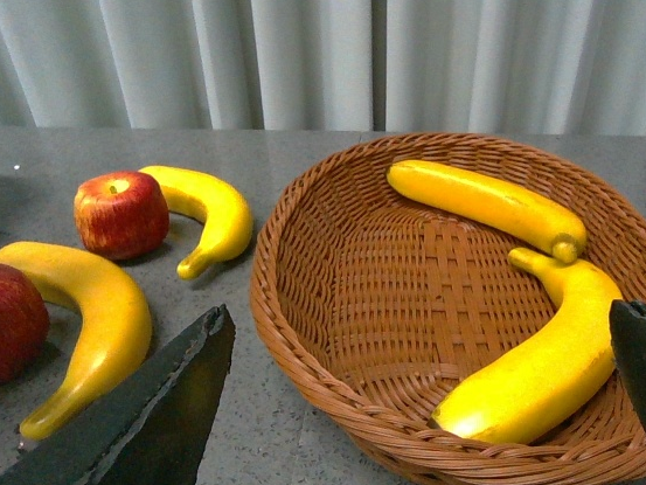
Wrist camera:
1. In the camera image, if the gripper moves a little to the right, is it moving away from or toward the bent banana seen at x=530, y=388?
Toward.
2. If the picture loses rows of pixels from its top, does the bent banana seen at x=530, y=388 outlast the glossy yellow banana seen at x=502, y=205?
Yes.
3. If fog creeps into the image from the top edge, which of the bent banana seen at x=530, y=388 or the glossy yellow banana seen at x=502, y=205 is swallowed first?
The glossy yellow banana.
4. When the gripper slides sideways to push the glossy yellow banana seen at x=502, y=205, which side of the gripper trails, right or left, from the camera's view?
Left.
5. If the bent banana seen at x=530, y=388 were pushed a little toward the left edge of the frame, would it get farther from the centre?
No.
